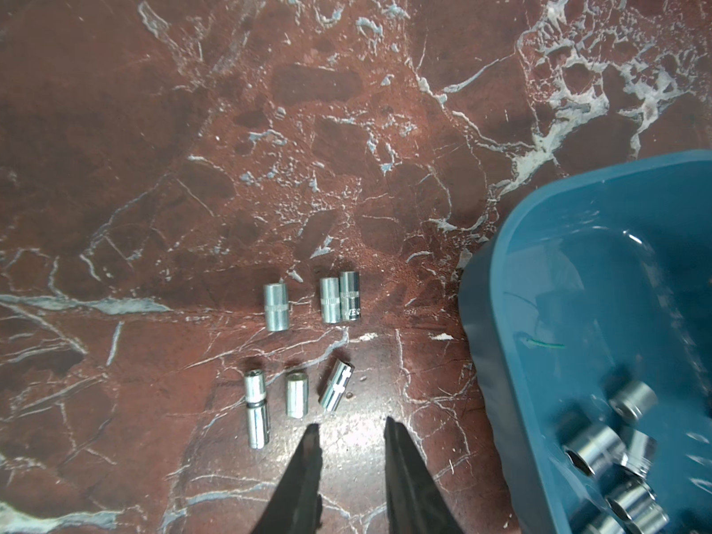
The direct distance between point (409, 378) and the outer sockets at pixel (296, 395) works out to 71 mm.
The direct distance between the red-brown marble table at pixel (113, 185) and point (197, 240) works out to 47 mm.
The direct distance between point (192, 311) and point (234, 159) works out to 81 mm.
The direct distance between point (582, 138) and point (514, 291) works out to 118 mm.
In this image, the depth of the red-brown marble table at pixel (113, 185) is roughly 153 mm.
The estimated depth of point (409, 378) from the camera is 188 mm.
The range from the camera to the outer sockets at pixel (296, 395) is 163 mm.
